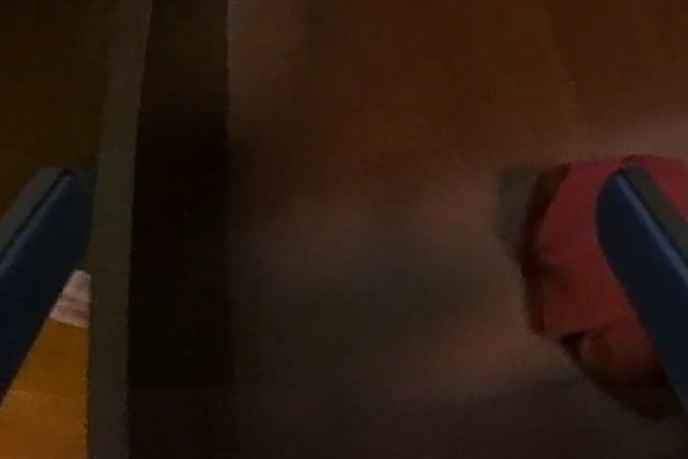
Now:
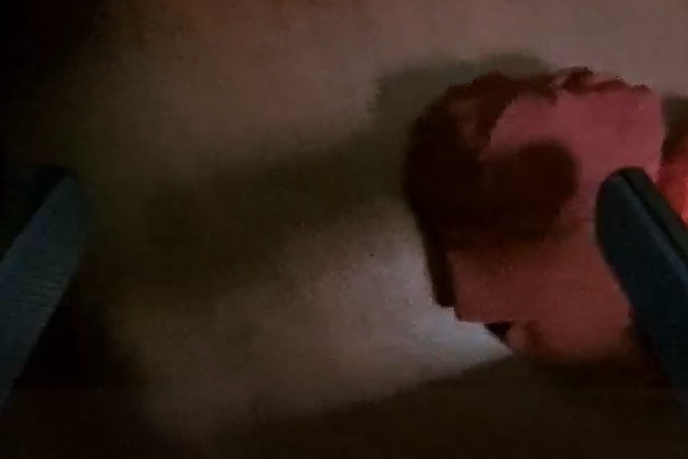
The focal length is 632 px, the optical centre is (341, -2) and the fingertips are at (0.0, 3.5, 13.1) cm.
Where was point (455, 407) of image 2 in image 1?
[528, 407]
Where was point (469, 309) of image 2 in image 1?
[550, 328]
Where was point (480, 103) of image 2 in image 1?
[560, 172]
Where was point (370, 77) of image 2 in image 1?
[494, 173]
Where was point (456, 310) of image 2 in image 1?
[543, 334]
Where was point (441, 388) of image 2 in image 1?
[521, 395]
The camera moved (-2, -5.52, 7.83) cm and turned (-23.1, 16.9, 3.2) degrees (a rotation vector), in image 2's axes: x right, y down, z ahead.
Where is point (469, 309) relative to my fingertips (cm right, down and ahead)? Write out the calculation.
Same point in image 1: (550, 328)
Lens distortion: noticeable, but triangulation still works here
With the camera's turn undone = (550, 328) rotated by (23.1, -16.9, -3.2) degrees = (352, 33)
Shift in y = 33 - 309 = -276 px
Pixels from centre = 33 - (-2) = 35 px
Depth = (focal length * move down - pixels from centre * move ahead) / shift = (632 * (-5.52) - 35 * 7.83) / (-276) = (-3488.64 - 274.05) / (-276) = -3762.69 / (-276) = 13.6 cm
Right of the camera ~ 3.0 cm
Down from the camera ~ 7.4 cm
From the fingertips = (right, down, depth) - fingertips = (3.0, 7.4, 13.6) - (0.0, 3.5, 13.1) = (3.0, 3.9, 0.5) cm
Would the fingertips close on that exact spot? no
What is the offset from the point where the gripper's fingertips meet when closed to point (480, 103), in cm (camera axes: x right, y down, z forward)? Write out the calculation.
Same point in image 1: (560, 172)
Lens distortion: noticeable, but triangulation still works here
With the camera's turn undone = (560, 172) rotated by (23.1, -16.9, -3.2) degrees = (362, -98)
Shift in y = -98 - 103 = -201 px
Pixels from centre = -98 - (-2) = -96 px
Depth = (focal length * move down - pixels from centre * move ahead) / shift = (632 * (-5.52) - (-96) * 7.83) / (-201) = (-3488.64 - (-751.68)) / (-201) = -2736.96 / (-201) = 13.6 cm
Right of the camera = (x - centre x) * depth / focal length = (480 - 341) * 13.6 / 632 = 3.0 cm
Down from the camera = (y - centre y) * depth / focal length = (103 - (-2)) * 13.6 / 632 = 2.3 cm
From the fingertips = (right, down, depth) - fingertips = (3.0, 2.3, 13.6) - (0.0, 3.5, 13.1) = (3.0, -1.2, 0.5) cm
Would the fingertips close on that exact spot? maybe
